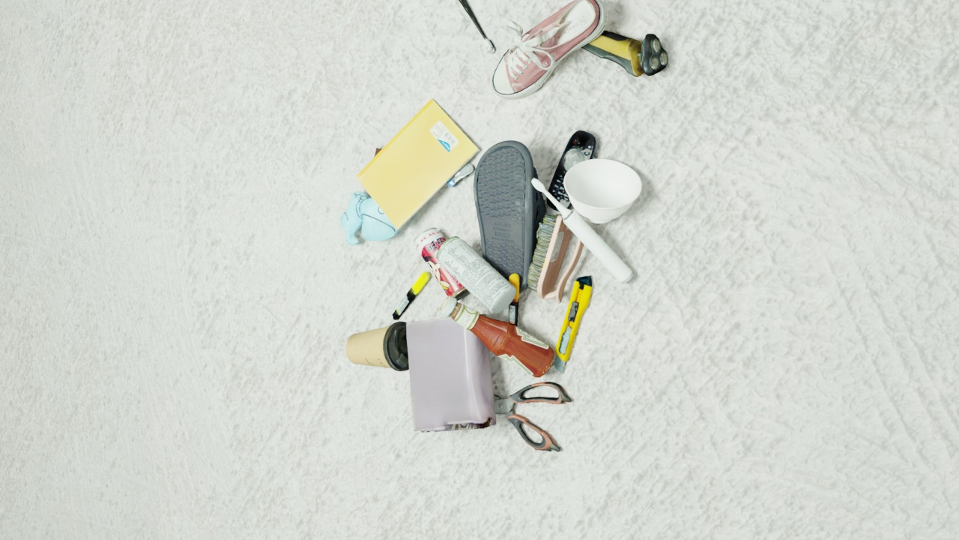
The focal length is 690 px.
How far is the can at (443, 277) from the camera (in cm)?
123.9
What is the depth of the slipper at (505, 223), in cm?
116.1
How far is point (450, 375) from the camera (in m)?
1.161
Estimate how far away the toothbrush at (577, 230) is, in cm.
107.8
